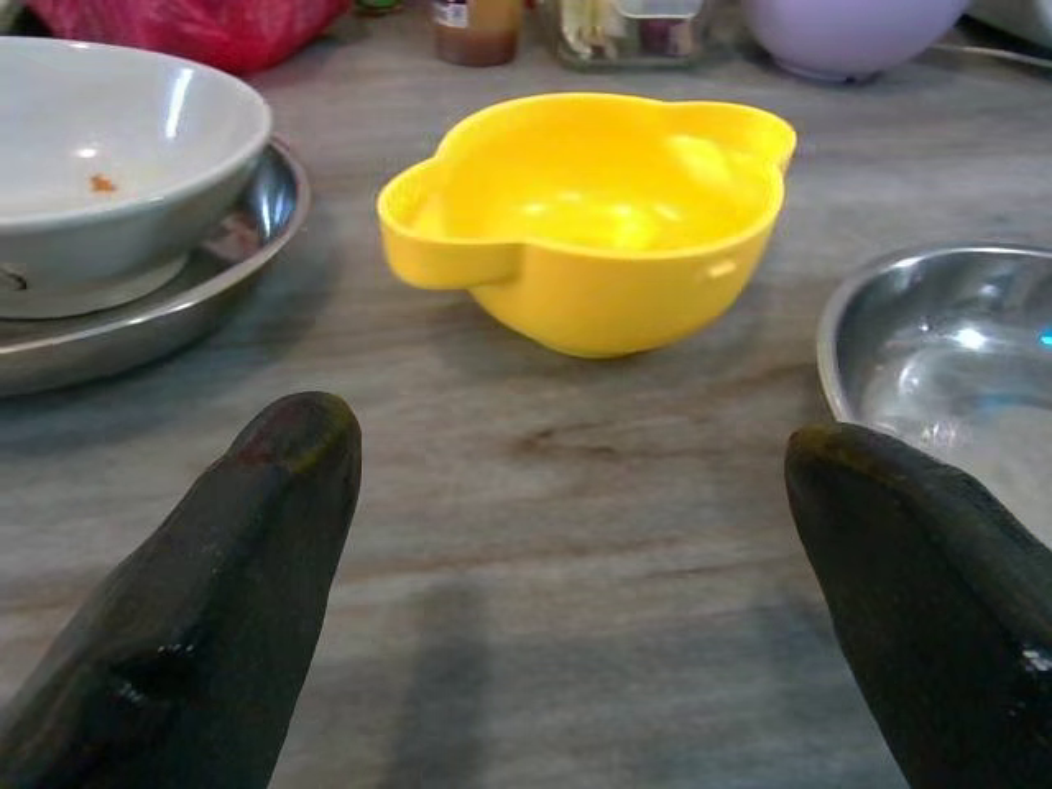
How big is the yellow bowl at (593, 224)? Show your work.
Physical span ≈ 10.8 cm
Opposite edges: (378, 207), (766, 238)
Span in pixels = √((766 - 378)² + (238 - 207)²) = 389 px
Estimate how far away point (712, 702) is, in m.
0.15
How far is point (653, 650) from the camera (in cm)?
15.6
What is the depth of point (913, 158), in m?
0.34
